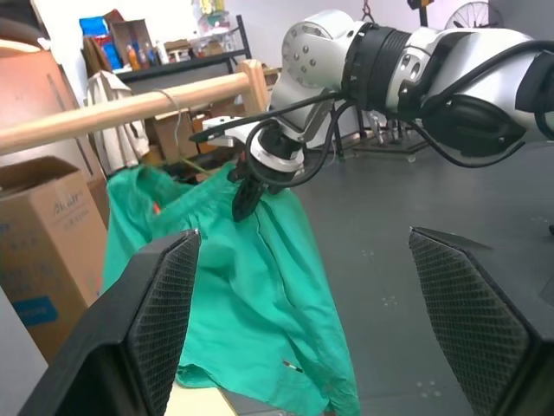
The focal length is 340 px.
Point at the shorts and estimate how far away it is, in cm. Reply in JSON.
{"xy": [251, 286], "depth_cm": 39.0}
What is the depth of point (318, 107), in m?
0.319
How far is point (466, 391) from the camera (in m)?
0.076
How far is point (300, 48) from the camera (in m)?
0.299
